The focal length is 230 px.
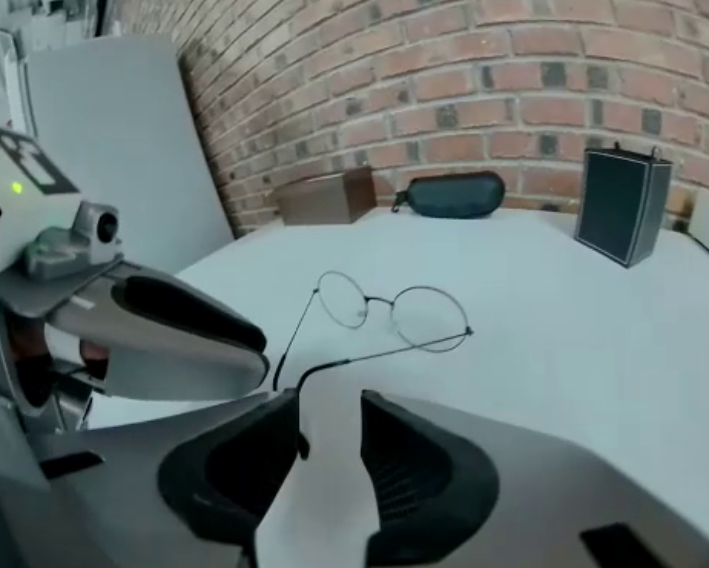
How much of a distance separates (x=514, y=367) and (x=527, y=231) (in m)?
0.244

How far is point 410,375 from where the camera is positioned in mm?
159

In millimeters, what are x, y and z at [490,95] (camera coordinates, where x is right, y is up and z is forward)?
(240, 313, 302)

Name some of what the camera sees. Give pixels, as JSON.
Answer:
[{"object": "glasses", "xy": [395, 309]}]

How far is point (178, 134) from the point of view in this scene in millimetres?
542

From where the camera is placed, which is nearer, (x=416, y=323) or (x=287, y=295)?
(x=416, y=323)

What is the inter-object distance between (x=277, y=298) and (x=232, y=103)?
695mm

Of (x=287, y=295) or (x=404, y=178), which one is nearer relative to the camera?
(x=287, y=295)

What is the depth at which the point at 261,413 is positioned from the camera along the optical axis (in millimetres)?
79

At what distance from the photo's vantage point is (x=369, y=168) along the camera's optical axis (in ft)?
1.574

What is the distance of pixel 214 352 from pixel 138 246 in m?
0.730

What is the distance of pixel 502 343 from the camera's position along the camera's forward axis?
16.3cm

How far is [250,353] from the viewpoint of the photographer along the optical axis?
0.111 m

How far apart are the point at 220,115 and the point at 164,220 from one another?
1.313 feet

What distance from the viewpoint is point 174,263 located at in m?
0.622

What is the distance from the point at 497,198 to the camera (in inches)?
12.51

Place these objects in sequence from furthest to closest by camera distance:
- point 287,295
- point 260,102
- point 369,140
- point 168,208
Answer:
point 168,208, point 260,102, point 369,140, point 287,295

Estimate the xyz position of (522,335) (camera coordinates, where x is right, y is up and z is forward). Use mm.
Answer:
(133, -40, 163)
